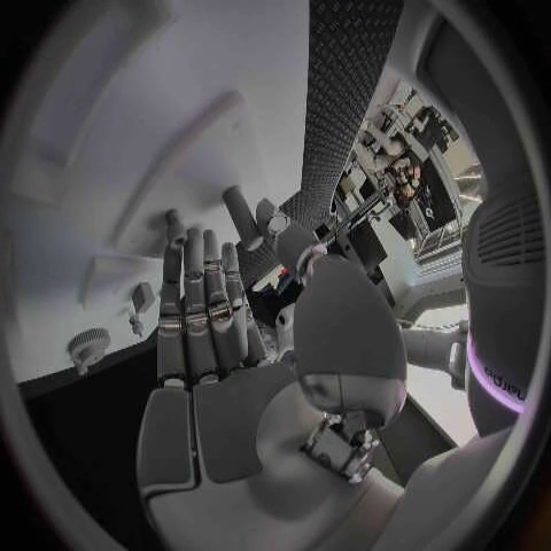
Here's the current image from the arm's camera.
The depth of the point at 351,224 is 1.157 meters.
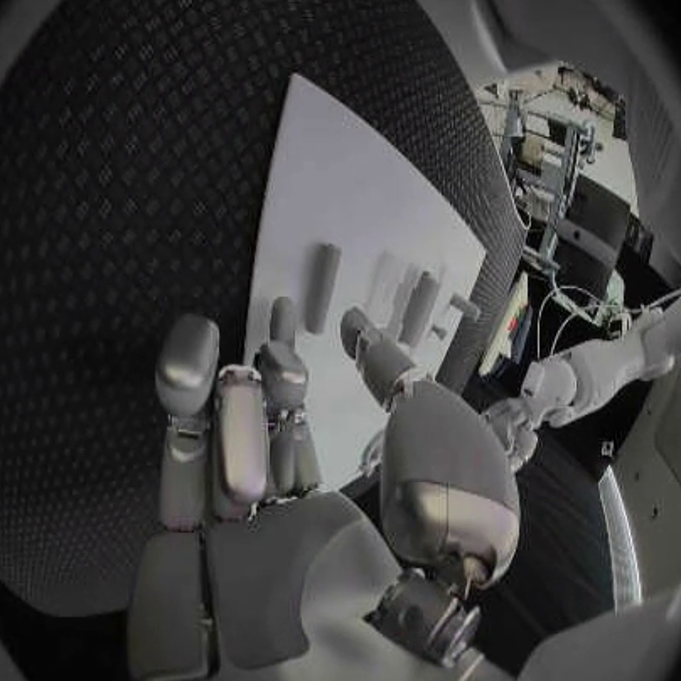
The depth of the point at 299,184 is 0.120 meters.
